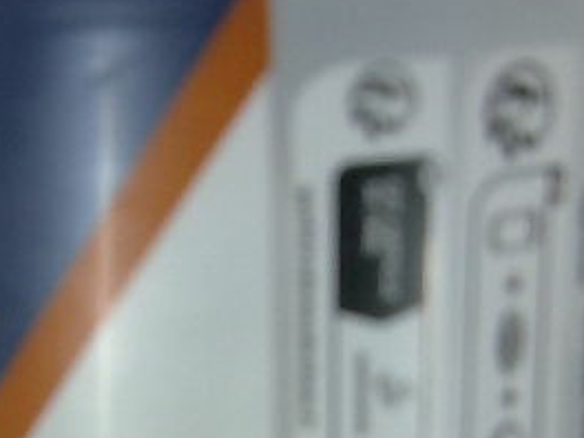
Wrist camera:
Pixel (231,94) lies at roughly 8.5 centimetres from the camera.
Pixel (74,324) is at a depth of 8.5 centimetres.
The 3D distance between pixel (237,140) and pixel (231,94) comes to 0.4 centimetres.
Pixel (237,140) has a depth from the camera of 8.5 centimetres.
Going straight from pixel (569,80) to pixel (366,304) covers 2.9 centimetres.
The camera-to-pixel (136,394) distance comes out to 8.6 centimetres.
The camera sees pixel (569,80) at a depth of 9.9 centimetres.
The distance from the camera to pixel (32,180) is 8.4 centimetres.
